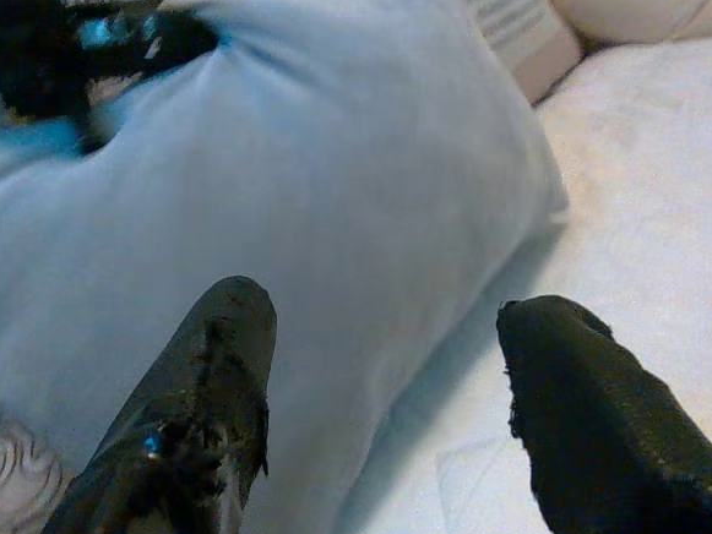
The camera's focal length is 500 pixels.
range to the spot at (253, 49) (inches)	10.0
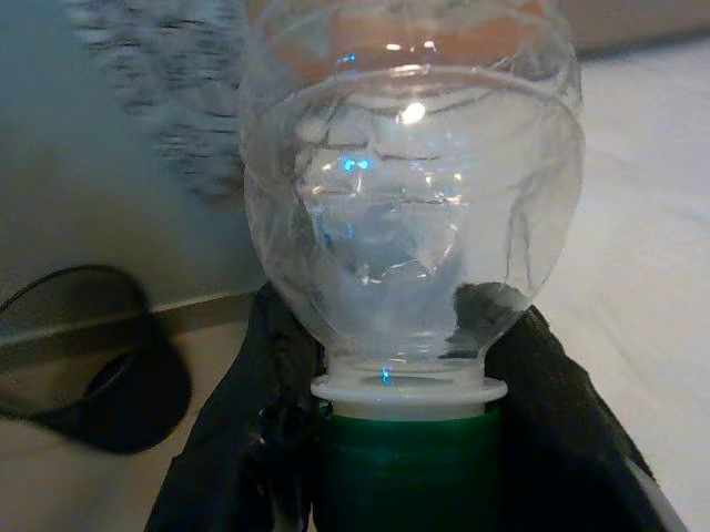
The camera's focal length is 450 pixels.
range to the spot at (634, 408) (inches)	8.2
